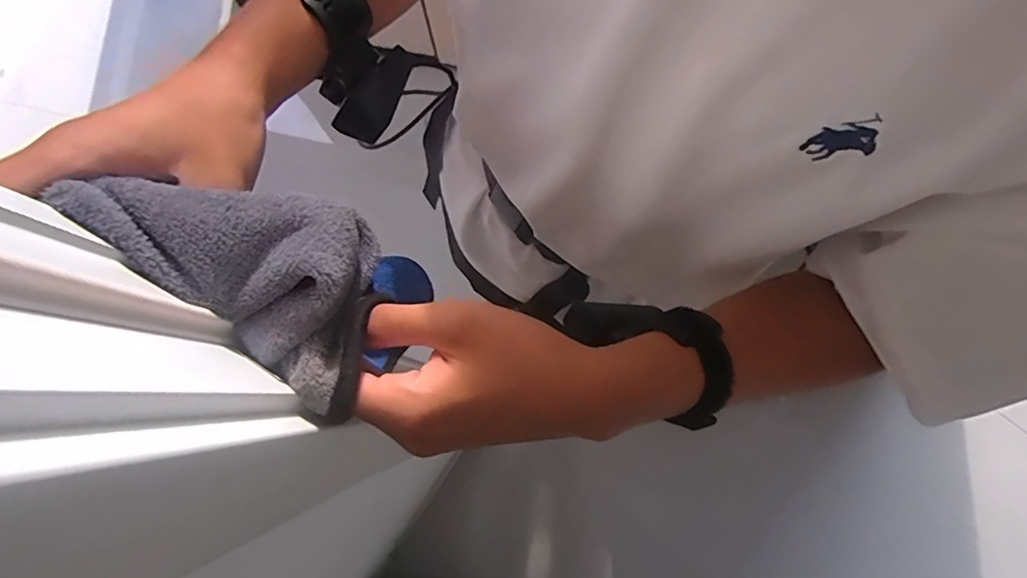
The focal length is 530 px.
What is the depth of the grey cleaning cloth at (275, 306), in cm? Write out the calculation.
Edges: (55, 183), (351, 417)
Physical size: about 16.3 cm
Size in the image = sqrt((351 - 55)^2 + (417 - 183)^2) = 377 px
Depth = focal length * physical size / size in the image = 530 * 16.3 / 377 = 22.9 cm
